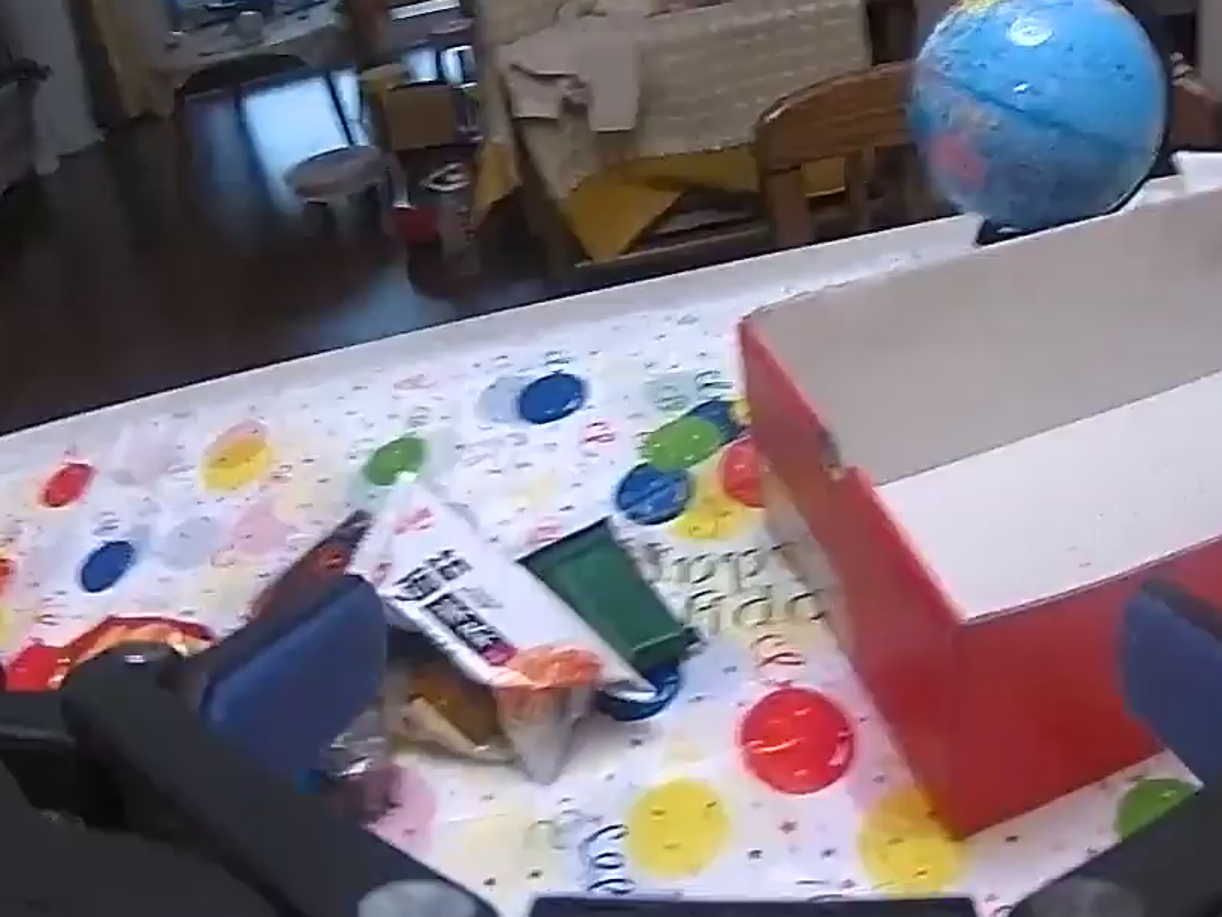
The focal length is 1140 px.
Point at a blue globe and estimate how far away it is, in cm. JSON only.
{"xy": [1038, 98], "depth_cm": 54.2}
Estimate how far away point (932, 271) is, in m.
0.515
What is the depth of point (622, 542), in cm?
51.2
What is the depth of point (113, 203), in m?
3.508
